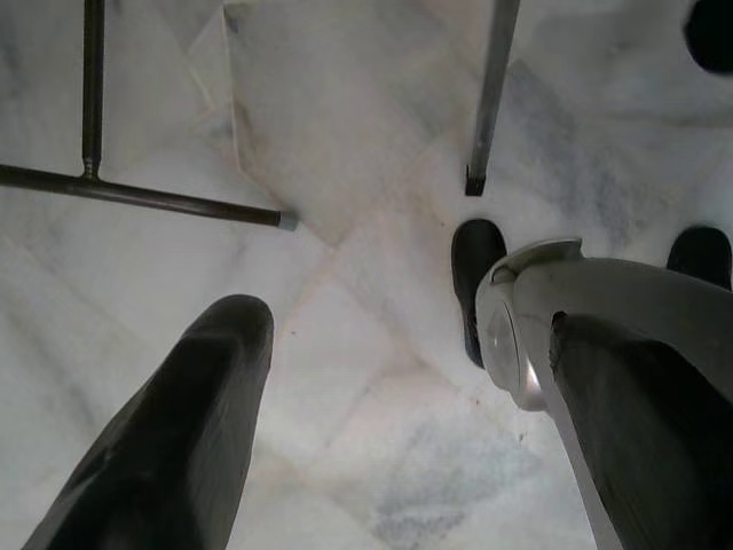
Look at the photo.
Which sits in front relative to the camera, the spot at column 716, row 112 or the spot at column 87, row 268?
The spot at column 716, row 112
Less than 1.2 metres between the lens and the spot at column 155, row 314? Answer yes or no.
Yes
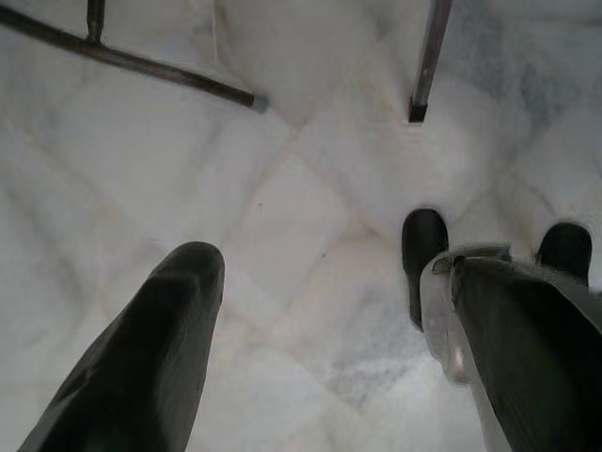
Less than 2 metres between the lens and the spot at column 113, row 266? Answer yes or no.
Yes
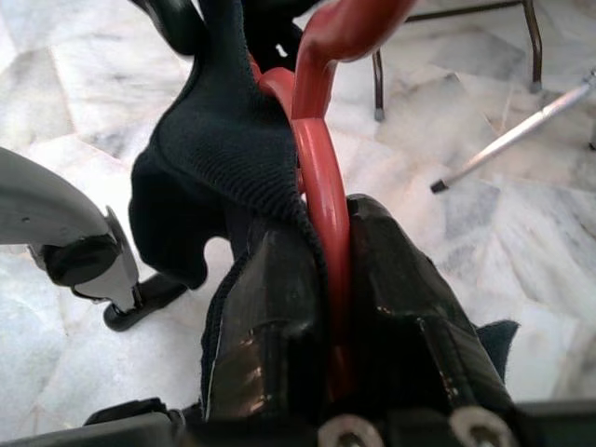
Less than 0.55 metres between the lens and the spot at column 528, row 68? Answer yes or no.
No
